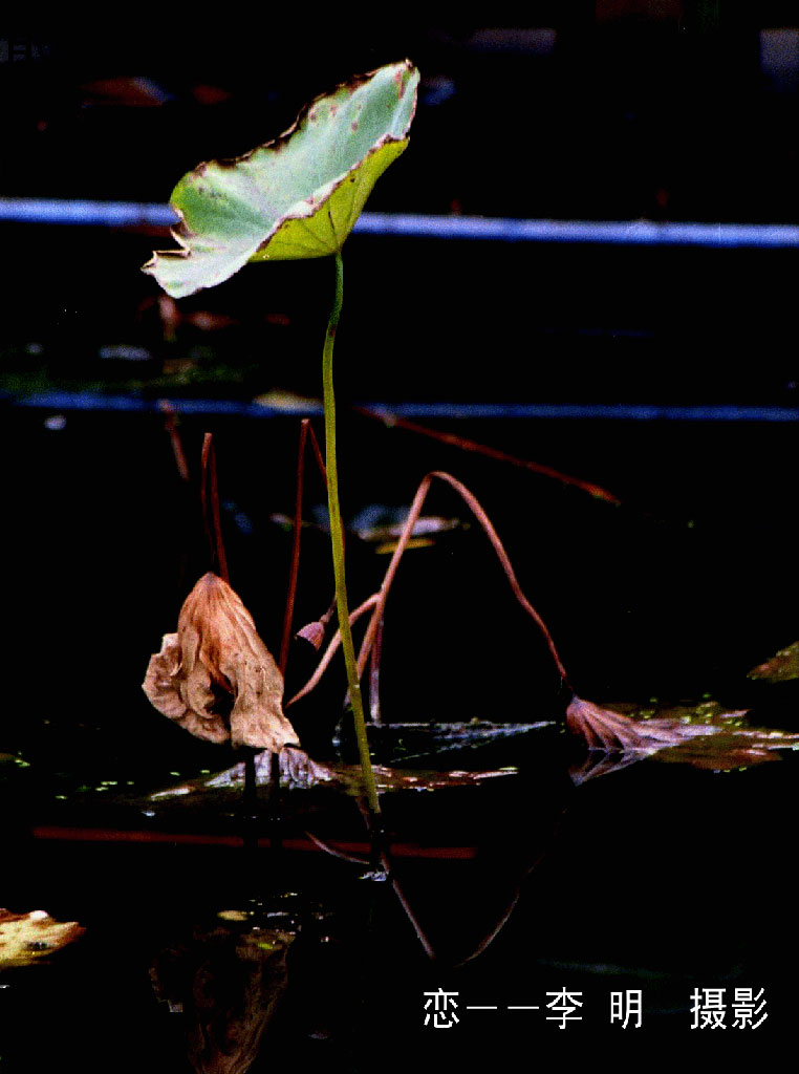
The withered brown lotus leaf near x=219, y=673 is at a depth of 149 cm.
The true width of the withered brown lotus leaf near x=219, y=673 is 15 cm.
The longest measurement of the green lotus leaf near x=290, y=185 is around 30 cm.
